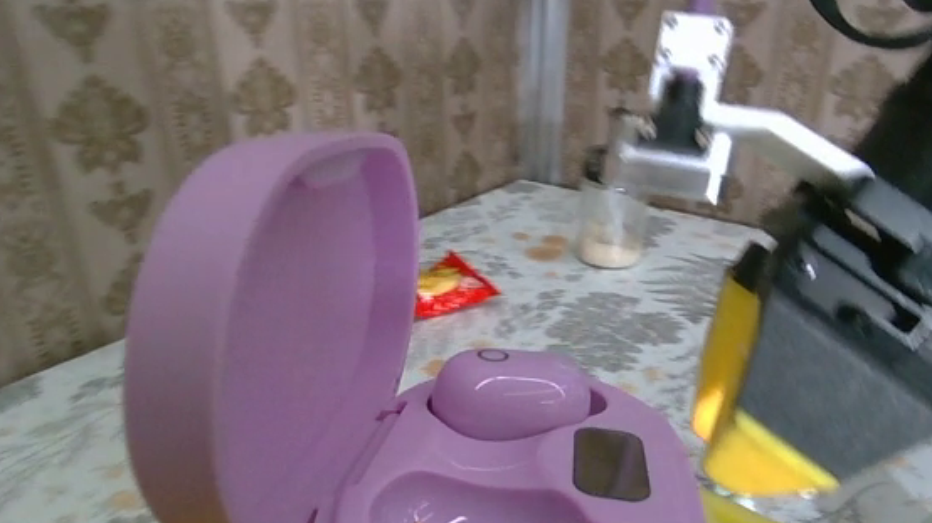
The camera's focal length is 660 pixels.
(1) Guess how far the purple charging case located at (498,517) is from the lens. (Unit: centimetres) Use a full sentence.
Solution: The purple charging case located at (498,517) is at a depth of 6.9 centimetres.
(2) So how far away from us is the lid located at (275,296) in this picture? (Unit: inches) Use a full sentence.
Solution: The distance between the lens and the lid located at (275,296) is 2.8 inches.
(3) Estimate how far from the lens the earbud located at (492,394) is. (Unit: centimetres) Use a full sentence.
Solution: The distance between the lens and the earbud located at (492,394) is 8.4 centimetres.
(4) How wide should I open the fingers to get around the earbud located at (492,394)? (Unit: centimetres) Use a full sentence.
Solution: The width across the earbud located at (492,394) works out to 1.2 centimetres.
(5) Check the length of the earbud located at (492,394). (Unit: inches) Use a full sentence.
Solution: Physically, the earbud located at (492,394) is about 0.8 inches in length.
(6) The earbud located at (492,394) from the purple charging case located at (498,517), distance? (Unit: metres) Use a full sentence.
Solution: The segment joining the earbud located at (492,394) and the purple charging case located at (498,517) has a length of 0.018 metres.
